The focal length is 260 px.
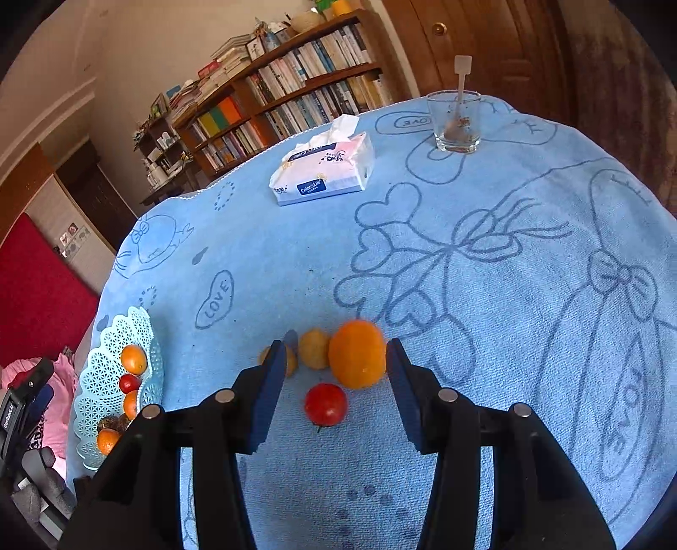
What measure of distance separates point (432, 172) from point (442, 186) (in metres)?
0.03

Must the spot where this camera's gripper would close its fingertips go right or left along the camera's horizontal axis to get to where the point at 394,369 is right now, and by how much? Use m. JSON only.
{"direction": "right", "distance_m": 0.022}

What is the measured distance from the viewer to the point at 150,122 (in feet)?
5.51

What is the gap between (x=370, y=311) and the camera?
0.633 feet

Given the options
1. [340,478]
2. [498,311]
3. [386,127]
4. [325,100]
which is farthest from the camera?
[325,100]

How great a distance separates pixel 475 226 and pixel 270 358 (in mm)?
195

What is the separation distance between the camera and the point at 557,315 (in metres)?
0.12

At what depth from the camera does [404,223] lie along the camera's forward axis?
0.23m

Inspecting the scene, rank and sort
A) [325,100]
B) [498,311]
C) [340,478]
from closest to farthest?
[340,478]
[498,311]
[325,100]

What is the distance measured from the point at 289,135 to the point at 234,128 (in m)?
0.45

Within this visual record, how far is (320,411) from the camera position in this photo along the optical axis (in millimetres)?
138

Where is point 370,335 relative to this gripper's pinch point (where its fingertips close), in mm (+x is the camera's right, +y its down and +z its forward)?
(19, -2, 23)

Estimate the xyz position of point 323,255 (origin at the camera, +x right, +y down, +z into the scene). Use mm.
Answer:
(-13, -22, 252)

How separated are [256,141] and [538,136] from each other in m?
1.63

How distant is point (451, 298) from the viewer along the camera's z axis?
171mm

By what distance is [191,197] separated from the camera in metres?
0.51

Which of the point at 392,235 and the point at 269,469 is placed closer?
the point at 269,469

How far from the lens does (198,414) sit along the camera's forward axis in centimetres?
6.3

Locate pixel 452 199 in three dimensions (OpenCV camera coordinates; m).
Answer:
(0.114, -0.078, 0.230)

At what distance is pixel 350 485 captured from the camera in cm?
11.8

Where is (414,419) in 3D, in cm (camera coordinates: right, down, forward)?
(2.4, 4.3, 6.9)

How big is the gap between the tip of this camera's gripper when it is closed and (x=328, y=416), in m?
0.04

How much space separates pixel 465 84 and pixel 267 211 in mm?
1190

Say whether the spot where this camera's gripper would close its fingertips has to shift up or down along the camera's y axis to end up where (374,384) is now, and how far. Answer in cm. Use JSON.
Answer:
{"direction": "down", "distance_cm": 3.2}

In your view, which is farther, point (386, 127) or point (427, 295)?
point (386, 127)

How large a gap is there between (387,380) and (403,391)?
7.4 centimetres

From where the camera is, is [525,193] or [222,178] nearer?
[525,193]
